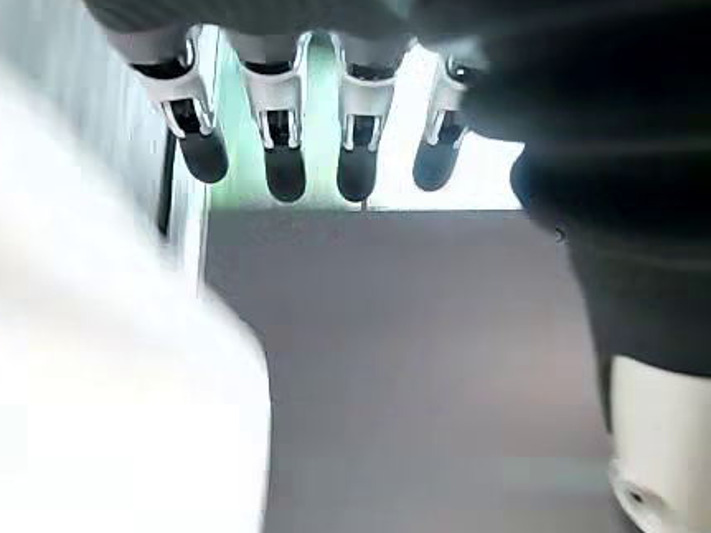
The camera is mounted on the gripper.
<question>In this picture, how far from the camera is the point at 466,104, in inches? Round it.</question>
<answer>Around 3 in.</answer>
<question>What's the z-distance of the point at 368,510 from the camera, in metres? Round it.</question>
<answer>Approximately 0.66 m.</answer>
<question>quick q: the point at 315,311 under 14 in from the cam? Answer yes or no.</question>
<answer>No</answer>
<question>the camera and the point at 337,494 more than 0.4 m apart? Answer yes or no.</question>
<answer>Yes</answer>
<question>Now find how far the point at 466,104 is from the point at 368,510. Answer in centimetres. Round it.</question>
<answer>They're about 68 cm apart.</answer>
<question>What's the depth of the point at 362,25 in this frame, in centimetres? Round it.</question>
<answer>9 cm.</answer>
